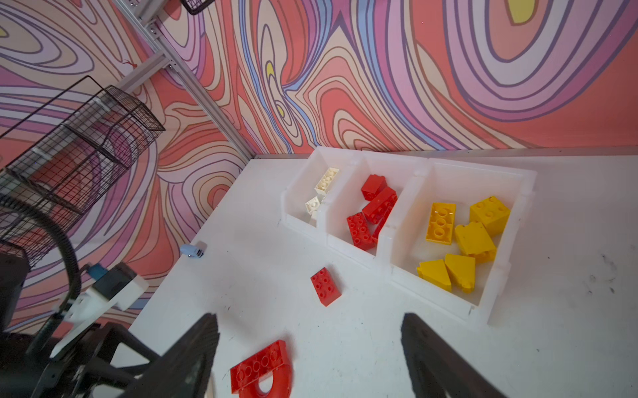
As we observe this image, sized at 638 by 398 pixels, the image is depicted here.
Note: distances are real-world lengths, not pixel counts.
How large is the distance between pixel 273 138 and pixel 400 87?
0.440m

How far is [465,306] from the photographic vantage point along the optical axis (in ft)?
0.817

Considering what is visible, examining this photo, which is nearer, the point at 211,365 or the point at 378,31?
the point at 211,365

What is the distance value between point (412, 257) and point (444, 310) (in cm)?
8.9

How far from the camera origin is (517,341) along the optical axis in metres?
0.246

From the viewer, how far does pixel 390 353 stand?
294mm

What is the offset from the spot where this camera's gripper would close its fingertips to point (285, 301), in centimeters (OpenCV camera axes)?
(-4.2, 12.8, 32.2)

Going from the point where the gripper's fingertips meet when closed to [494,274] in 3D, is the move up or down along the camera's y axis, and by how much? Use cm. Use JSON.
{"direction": "down", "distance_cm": 2.1}

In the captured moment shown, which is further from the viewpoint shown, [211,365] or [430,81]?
[430,81]

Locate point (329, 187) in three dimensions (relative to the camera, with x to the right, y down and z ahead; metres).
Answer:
(0.049, -0.023, 0.518)

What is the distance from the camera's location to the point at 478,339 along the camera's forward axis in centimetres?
26.2

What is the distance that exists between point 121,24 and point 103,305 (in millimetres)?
673

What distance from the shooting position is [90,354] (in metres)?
0.250

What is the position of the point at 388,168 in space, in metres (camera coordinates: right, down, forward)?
(0.148, -0.052, 0.409)

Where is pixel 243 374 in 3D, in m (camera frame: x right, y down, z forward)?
(-0.102, 0.259, 0.352)

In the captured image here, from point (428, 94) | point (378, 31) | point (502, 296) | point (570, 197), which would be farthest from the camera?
point (428, 94)

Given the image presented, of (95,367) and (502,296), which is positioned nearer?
(95,367)

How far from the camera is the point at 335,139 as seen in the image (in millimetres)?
607

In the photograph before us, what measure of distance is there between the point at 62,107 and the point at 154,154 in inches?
7.75

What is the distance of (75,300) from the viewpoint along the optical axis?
0.843 feet

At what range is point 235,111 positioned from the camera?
0.743 m

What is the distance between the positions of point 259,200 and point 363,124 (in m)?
0.345

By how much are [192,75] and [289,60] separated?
37.1 cm

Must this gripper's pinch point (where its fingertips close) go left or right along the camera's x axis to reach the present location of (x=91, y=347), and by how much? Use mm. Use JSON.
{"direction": "left", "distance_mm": 252}

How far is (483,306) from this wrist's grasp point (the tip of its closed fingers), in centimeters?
23.7

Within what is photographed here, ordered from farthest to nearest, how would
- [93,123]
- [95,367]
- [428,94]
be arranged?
1. [93,123]
2. [428,94]
3. [95,367]

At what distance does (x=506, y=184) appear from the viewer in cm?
28.5
